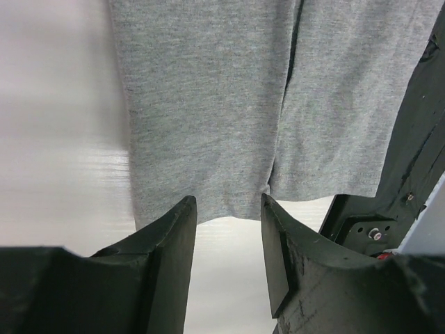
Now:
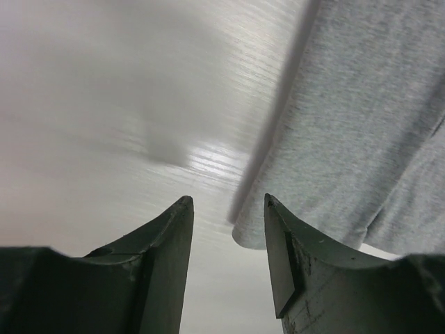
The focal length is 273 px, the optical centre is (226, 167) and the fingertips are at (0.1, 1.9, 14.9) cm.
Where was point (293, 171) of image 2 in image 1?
[163, 151]
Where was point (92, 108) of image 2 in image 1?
out of view
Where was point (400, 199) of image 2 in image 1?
[289, 148]
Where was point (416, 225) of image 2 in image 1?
[314, 168]
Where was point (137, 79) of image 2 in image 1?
out of view
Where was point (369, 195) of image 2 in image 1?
[260, 153]
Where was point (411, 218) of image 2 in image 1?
[306, 162]
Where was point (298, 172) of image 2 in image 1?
[169, 150]
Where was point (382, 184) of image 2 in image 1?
[265, 138]
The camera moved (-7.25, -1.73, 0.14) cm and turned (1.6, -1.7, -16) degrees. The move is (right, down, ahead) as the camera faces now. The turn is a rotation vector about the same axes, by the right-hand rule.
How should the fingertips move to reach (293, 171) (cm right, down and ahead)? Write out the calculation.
Match in image 1: (163, 151)
Lens distortion: small
Corrected for the turn = (163, 151) rotated by (-1.6, 1.7, 16) degrees = (177, 143)
Parallax in x = 177 - 293 = -116 px
Pixels from centre = 177 - 226 = -49 px
Depth = (focal length · move right - pixels from centre · move ahead) / parallax = (273 · (-7.25) - (-49) · 0.14) / (-116) = (-1979.25 - (-6.86)) / (-116) = -1972.39 / (-116) = 17.0 cm
Right of the camera = (x - centre x) · depth / focal length = (293 - 226) · 17.0 / 273 = 4.2 cm
Down from the camera = (y - centre y) · depth / focal length = (171 - 167) · 17.0 / 273 = 0.2 cm
Offset = (right, down, depth) - fingertips = (4.2, 0.2, 17.0) - (0.1, 1.9, 14.9) = (4.1, -1.7, 2.1) cm
Between the fingers? no
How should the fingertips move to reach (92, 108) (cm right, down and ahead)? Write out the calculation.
Match in image 1: out of view, so can't triangulate
Depth by eye ≈ 14.0 cm
Right of the camera = (x - centre x) · depth / focal length = (92 - 226) · 14.0 / 273 = -6.9 cm
Down from the camera = (y - centre y) · depth / focal length = (108 - 167) · 14.0 / 273 = -3.0 cm
Offset = (right, down, depth) - fingertips = (-6.9, -3.0, 14.0) - (0.1, 1.9, 14.9) = (-7.0, -4.9, -0.9) cm
Between the fingers? no
